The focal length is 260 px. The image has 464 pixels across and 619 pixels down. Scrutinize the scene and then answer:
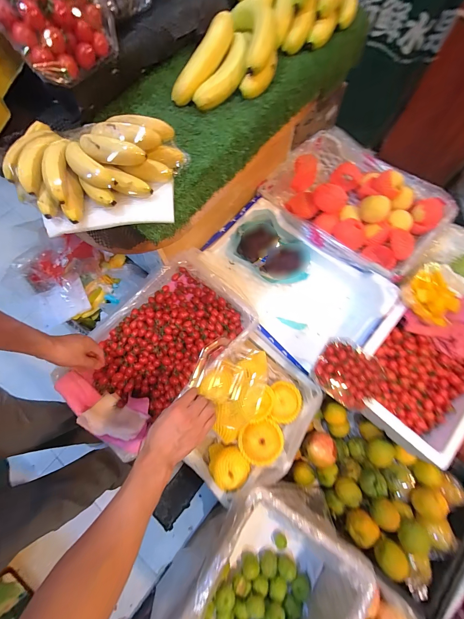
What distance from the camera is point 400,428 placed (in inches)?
24.63

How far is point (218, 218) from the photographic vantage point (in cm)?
77.1

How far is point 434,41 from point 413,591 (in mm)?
1944

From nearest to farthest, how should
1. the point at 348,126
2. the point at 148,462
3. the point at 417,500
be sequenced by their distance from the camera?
the point at 148,462 → the point at 417,500 → the point at 348,126

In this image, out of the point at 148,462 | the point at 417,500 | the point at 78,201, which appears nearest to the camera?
the point at 78,201

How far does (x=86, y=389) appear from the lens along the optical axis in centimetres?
62.8

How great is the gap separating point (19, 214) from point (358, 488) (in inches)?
85.05

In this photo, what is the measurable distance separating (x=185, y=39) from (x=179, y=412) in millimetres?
641

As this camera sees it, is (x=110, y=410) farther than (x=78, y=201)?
Yes

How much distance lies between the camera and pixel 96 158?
1.084ft

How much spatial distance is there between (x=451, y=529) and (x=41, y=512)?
3.358 ft

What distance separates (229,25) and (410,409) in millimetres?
929

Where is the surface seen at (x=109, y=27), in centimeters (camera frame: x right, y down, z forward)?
(-17.7, -40.5, 36.5)

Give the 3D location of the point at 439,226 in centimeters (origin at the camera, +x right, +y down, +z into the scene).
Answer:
(63.0, -25.1, 77.9)

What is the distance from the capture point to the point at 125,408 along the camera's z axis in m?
0.651

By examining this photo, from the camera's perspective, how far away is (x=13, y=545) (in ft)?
1.716

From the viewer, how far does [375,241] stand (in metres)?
0.819

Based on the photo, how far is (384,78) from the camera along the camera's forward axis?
1.333 meters

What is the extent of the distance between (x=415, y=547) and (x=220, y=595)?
52.4 cm

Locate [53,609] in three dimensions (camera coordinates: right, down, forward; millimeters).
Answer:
(-178, 299, 263)

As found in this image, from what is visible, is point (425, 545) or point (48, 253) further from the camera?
point (48, 253)

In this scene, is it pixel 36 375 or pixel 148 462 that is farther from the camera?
pixel 36 375

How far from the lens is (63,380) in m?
0.608
